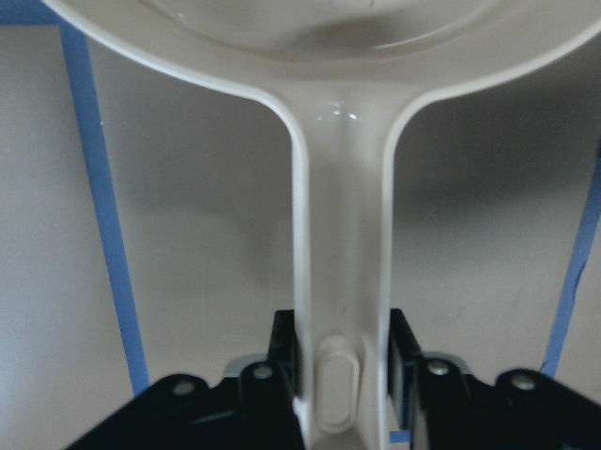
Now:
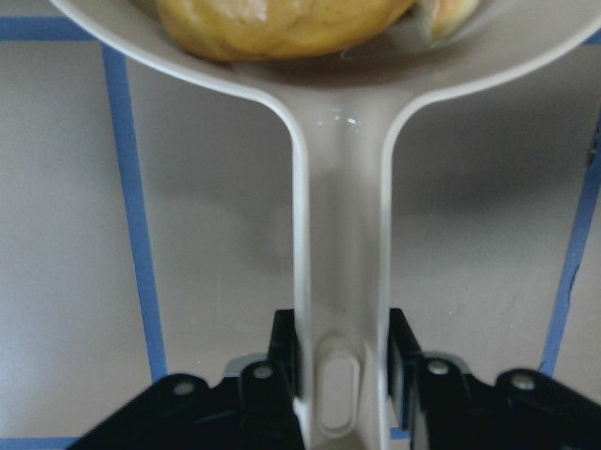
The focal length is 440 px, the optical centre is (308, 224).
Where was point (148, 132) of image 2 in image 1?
[118, 129]
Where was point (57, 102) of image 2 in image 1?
[13, 97]
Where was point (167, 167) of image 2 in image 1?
[141, 167]
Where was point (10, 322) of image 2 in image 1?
out of view
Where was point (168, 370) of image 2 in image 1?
[151, 381]
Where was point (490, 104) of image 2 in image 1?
[495, 93]
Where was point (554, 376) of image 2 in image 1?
[556, 376]
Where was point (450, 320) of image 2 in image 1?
[449, 322]
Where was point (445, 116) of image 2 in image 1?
[446, 107]
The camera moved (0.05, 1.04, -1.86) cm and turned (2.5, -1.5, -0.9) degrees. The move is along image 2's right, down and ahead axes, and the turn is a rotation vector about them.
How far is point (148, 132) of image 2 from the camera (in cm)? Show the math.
Same point in image 1: (118, 129)
Lens distortion: small
Corrected for the turn = (118, 129) rotated by (-2.5, 1.5, 0.9) degrees = (134, 147)
Shift in y = 147 - 132 = 15 px
Pixels from centre = 147 - 224 = -77 px
Depth = (focal length × move down - pixels from centre × move ahead) / shift = (440 × 1.04 - (-77) × (-1.86)) / 15 = (457.6 - 143.22) / 15 = 314.38 / 15 = 21.0 cm
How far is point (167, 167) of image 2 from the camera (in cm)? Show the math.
Same point in image 1: (141, 167)
Lens distortion: small
Corrected for the turn = (141, 167) rotated by (-2.5, 1.5, 0.9) degrees = (156, 184)
Shift in y = 184 - 167 = 17 px
Pixels from centre = 184 - 224 = -40 px
Depth = (focal length × move down - pixels from centre × move ahead) / shift = (440 × 1.04 - (-40) × (-1.86)) / 17 = (457.6 - 74.4) / 17 = 383.2 / 17 = 22.5 cm
